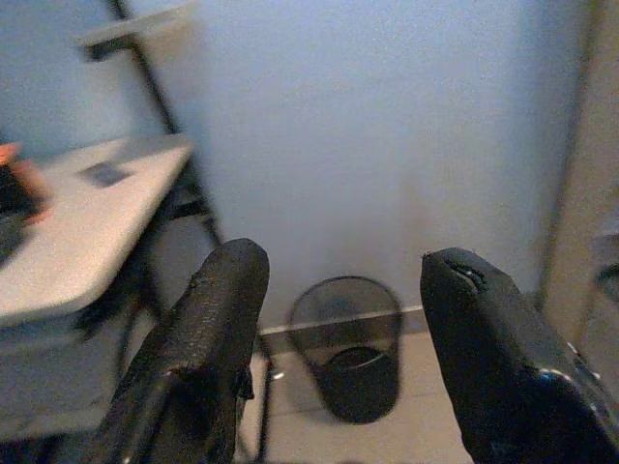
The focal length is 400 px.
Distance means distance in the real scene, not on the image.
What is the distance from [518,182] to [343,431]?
678mm

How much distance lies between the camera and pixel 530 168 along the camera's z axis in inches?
31.95

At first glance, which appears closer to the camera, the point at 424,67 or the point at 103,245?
the point at 103,245

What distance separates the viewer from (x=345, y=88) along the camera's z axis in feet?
2.25

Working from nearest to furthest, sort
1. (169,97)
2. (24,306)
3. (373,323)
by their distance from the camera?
(24,306) < (169,97) < (373,323)

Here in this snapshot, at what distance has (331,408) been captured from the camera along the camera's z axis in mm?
918

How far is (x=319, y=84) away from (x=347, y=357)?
26.02 inches

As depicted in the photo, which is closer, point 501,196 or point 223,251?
point 223,251

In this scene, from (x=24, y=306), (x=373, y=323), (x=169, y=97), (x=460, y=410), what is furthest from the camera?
(x=373, y=323)

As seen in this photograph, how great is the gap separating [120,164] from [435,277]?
0.61m

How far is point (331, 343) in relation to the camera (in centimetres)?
100.8

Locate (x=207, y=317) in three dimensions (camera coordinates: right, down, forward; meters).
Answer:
(-0.018, 0.015, 0.066)

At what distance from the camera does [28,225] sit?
49.9cm

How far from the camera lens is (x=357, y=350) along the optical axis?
1004 millimetres

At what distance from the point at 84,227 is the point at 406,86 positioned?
21.63 inches

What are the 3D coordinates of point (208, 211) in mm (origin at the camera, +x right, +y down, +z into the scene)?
(-196, -37, 741)

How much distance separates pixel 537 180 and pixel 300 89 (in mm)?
532

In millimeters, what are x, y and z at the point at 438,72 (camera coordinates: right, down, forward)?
(218, -274, 680)

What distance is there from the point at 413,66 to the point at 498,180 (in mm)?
314

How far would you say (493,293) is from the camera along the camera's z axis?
0.07m

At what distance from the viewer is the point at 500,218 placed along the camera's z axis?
86.3cm

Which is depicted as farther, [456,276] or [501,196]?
[501,196]

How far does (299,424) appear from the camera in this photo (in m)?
0.95
